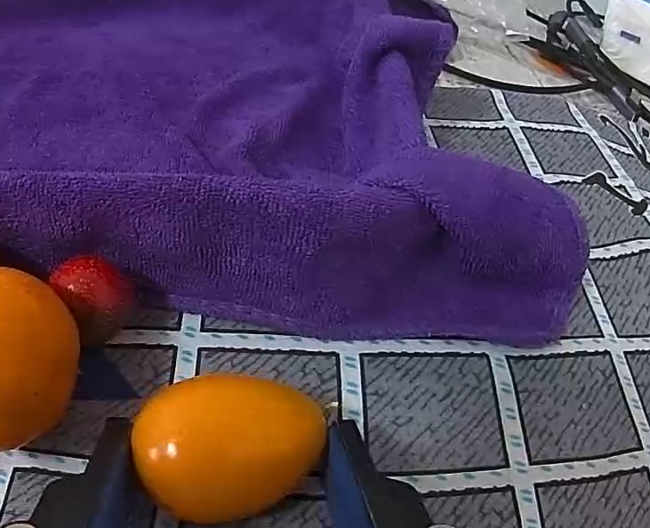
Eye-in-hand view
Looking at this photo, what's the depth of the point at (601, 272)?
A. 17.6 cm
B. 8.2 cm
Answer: A
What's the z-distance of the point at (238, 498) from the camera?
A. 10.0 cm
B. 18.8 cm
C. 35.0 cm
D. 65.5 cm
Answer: A
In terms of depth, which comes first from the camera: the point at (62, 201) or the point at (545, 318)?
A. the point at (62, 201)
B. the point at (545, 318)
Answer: A
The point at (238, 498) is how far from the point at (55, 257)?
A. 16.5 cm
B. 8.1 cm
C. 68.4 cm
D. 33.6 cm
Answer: B
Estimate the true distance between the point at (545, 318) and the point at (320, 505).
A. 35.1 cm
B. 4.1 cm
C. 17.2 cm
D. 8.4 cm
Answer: D
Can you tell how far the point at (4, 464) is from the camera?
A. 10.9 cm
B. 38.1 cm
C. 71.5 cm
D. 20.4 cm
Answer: A
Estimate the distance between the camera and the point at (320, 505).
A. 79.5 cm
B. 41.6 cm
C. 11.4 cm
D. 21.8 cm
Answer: C
